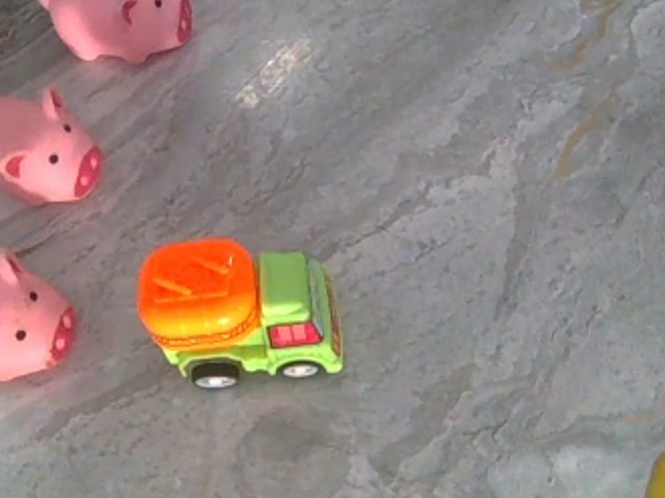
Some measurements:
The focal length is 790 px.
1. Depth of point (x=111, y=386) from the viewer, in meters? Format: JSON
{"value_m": 0.219}
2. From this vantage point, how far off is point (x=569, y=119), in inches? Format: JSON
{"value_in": 9.7}
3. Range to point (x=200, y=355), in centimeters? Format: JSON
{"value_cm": 20.3}
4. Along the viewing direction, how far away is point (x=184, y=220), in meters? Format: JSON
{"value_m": 0.240}
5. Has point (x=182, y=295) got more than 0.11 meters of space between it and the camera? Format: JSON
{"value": true}
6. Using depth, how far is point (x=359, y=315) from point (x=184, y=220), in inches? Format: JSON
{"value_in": 2.4}
